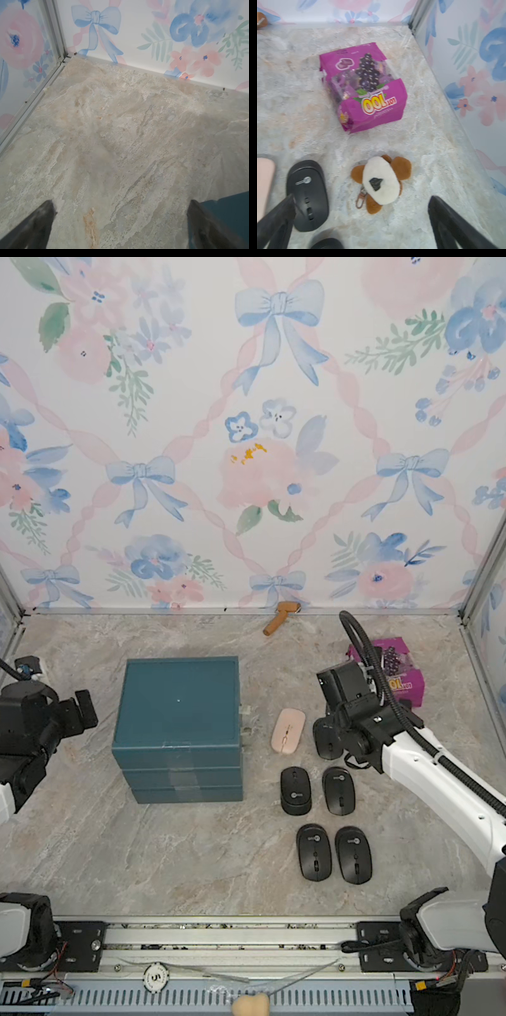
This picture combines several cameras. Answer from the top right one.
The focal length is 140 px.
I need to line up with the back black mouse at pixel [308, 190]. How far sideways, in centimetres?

Should be 8.9 cm to the left.

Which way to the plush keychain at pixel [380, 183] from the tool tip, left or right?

I'm going with right.

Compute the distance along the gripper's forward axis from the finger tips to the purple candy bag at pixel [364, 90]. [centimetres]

Still 19.9 cm.

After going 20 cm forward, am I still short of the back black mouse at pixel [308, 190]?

No

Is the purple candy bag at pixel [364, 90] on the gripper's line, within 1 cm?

No

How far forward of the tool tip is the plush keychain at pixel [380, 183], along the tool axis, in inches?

4.2 in from the fingertips.

